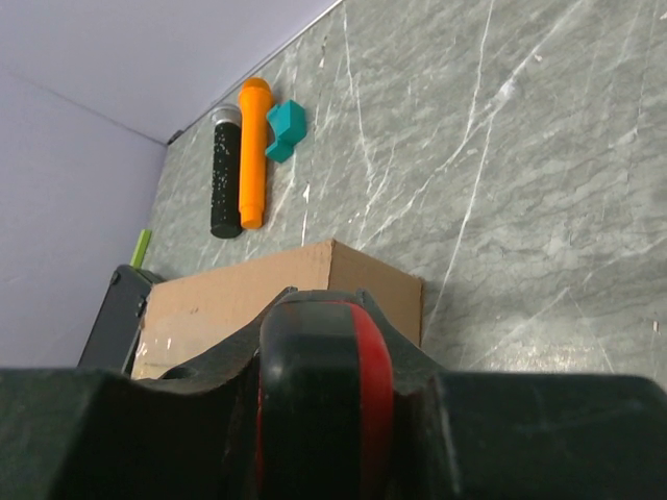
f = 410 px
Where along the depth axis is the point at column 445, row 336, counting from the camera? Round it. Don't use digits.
Twenty-nine centimetres.
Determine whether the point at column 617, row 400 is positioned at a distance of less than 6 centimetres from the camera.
Yes.
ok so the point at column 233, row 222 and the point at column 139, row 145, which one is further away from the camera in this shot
The point at column 139, row 145.
